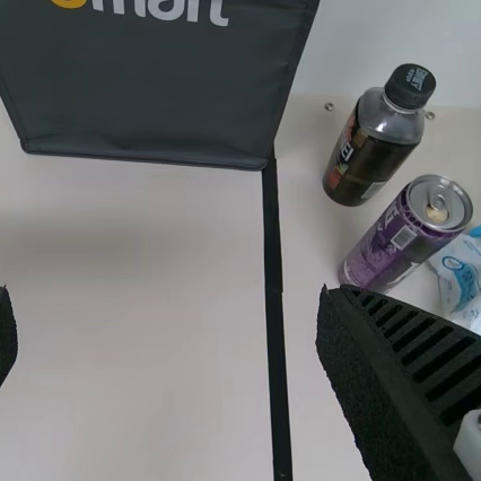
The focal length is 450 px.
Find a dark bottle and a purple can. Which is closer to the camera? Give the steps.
Dark bottle: at (382, 132), depth ≈ 42.3 cm
Purple can: at (431, 209), depth ≈ 35.4 cm
Compare the depths: 35.4 < 42.3
Closer: purple can
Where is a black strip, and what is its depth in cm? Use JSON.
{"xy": [271, 217], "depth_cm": 51.7}
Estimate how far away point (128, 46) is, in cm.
40.7
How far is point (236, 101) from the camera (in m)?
0.46
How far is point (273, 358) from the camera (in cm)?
44.5
